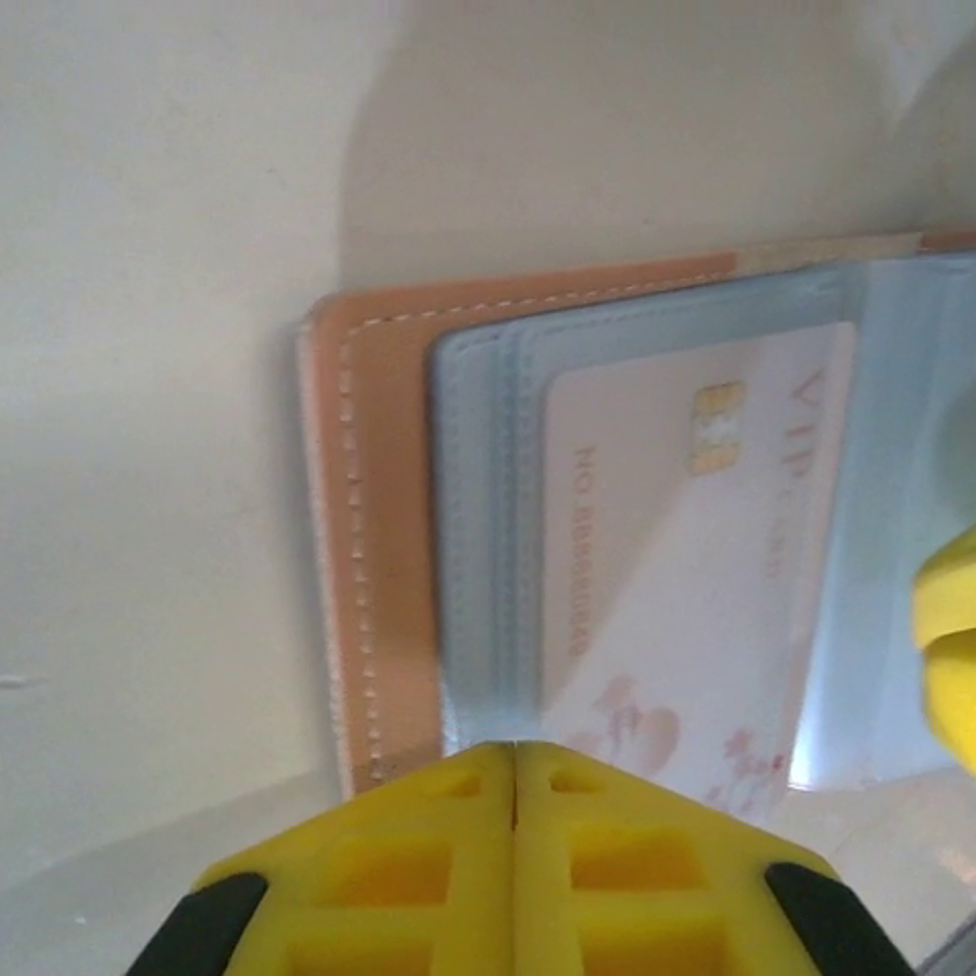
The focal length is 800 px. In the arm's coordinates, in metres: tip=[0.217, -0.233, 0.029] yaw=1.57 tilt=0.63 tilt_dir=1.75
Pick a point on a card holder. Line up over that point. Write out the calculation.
Card holder: pixel (352, 550)
Going straight down, the gripper lands at: (478, 748)
Gap right in the picture ≈ -0.013 m
Gap up in the picture ≈ 0.030 m
Picture right, in the arm's axes = (cos(yaw), sin(yaw)) = (cos(1.57), sin(1.57)) = (0.001, 1.000)
Picture up, in the arm's axes = (-sin(yaw), cos(yaw)) = (-1.000, 0.001)
Move = gap right × picture right + gap up × picture up = -0.013 × (0.001, 1.000) + 0.030 × (-1.000, 0.001) = (-0.030, -0.013) m
New position = tip + move = (0.217, -0.233) + (-0.030, -0.013) = (0.187, -0.246) m
Length of the move = √((-0.030)² + (-0.013)²) = 0.033 m
Lined up already (within 0.02 m)? 0.033 ≥ 0.02, so no
